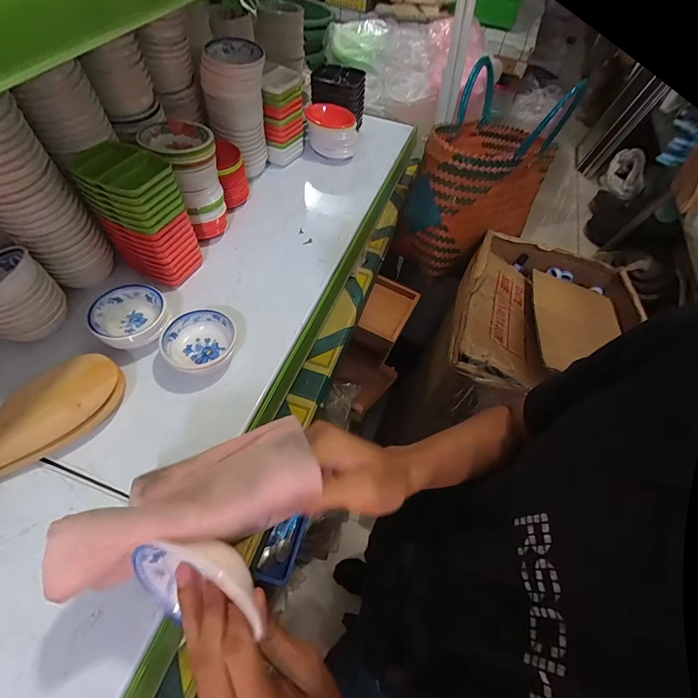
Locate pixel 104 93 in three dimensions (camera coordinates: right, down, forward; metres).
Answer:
(-0.301, -0.314, 0.456)

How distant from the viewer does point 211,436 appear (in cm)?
43.2

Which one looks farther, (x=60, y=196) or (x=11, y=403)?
(x=60, y=196)

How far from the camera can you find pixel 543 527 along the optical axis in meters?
0.245

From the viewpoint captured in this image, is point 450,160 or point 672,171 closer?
point 450,160

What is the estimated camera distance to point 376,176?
731mm

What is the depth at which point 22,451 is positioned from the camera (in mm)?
367

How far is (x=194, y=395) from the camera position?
448 millimetres

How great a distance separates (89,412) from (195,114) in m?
0.483

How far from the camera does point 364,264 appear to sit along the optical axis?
0.772 meters

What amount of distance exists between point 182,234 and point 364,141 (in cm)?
44.0

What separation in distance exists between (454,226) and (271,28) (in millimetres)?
539

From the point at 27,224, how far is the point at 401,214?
2.115 ft

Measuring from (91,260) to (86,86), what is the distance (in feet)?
0.660

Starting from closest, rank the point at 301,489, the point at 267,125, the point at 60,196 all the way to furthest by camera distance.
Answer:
the point at 301,489 → the point at 60,196 → the point at 267,125

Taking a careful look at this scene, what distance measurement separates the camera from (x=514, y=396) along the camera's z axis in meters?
0.639

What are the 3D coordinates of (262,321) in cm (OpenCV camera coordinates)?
(-12.0, -3.8, 51.3)

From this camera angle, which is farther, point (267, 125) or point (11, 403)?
point (267, 125)

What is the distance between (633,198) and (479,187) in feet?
6.057

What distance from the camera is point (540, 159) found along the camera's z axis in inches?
30.38

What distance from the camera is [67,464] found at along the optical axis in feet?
1.298

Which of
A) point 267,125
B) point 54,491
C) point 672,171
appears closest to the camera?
point 54,491

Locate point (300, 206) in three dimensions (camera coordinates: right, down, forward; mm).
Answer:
(-89, -263, 682)
